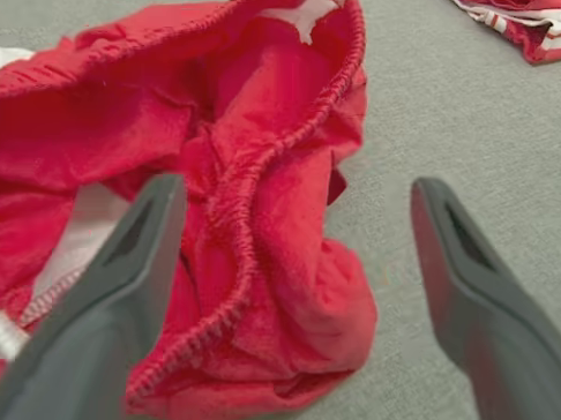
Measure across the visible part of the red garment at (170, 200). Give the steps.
Physical span ≈ 13.5 cm
Edges: (113, 23), (240, 417)
Apparent span = √((240 − 113)² + (417 − 23)²) = 414 px
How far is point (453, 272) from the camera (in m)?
0.087
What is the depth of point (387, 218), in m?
0.265
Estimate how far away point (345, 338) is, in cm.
16.9
